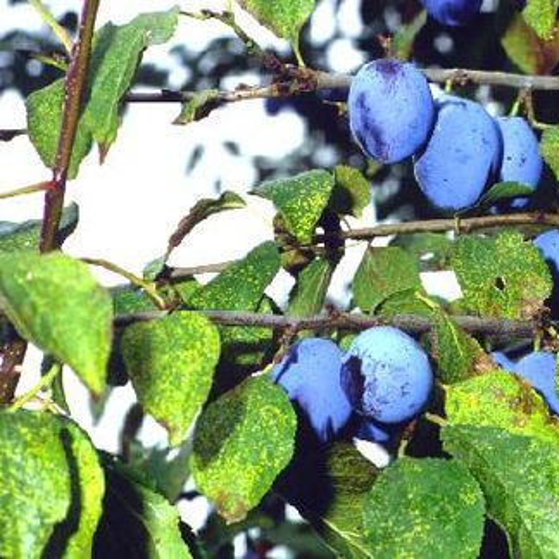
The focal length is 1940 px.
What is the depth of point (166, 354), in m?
0.587
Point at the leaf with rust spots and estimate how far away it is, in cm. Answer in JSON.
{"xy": [242, 445], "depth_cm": 61.1}
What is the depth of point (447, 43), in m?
1.032
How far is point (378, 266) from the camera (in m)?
0.781
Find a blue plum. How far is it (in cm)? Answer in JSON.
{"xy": [459, 154], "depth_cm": 75.3}
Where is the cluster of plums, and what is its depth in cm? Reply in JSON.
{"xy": [439, 135], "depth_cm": 76.1}
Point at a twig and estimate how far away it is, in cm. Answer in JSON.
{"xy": [485, 78], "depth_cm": 75.6}
